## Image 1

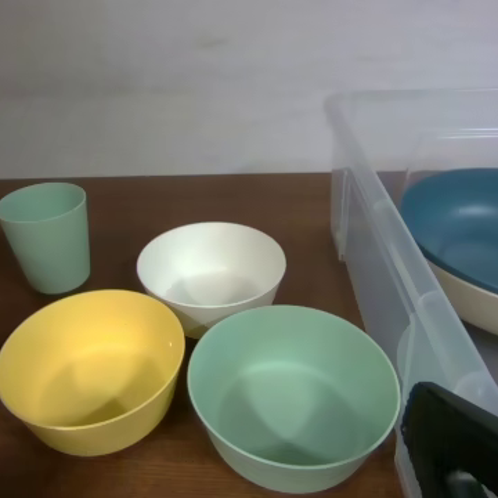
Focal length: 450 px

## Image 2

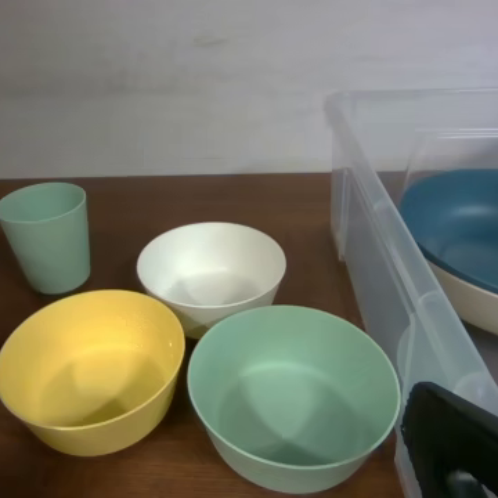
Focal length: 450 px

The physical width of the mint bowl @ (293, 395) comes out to 117 mm.
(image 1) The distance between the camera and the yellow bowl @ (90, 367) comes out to 311 mm.
